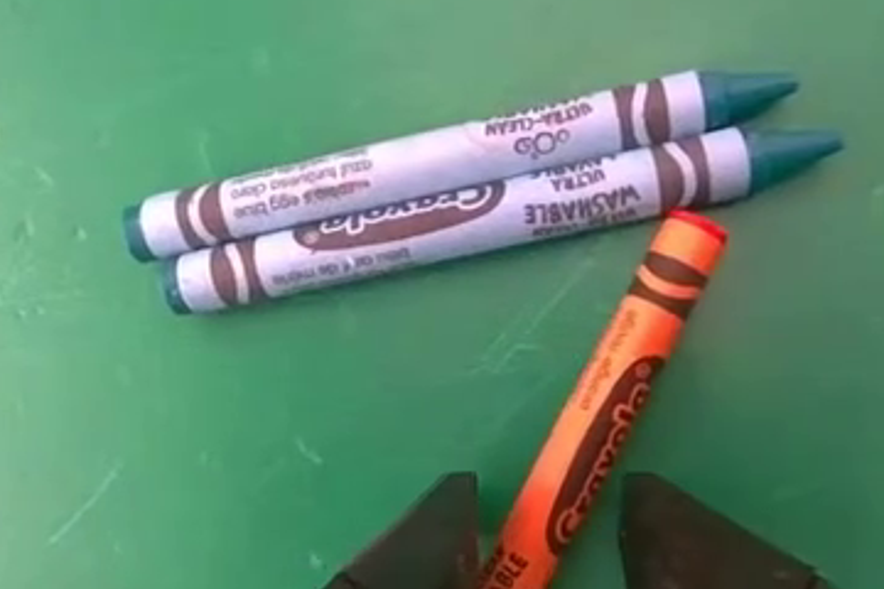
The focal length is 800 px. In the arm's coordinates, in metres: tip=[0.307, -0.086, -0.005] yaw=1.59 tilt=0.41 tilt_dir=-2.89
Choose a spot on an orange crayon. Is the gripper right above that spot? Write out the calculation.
Orange crayon: at (585, 442)
Spot straight below the gripper: (554, 509)
Error right in the picture: about 0.003 m
Error up in the picture: about 0.009 m
Picture right, in the arm's axes = (cos(yaw), sin(yaw)) = (cos(1.59), sin(1.59)) = (-0.019, 1.000)
Picture up, in the arm's axes = (-sin(yaw), cos(yaw)) = (-1.000, -0.019)
Move = error right * picture right + error up * picture up = 0.003 * (-0.019, 1.000) + 0.009 * (-1.000, -0.019) = (-0.009, 0.003) m
Target = tip + move = (0.307, -0.086) + (-0.009, 0.003) = (0.298, -0.083) m
Distance to move = sqrt((-0.009)^2 + 0.003^2) = 0.009 m
Lined up (within 0.02 m)? 0.009 < 0.02, so yes
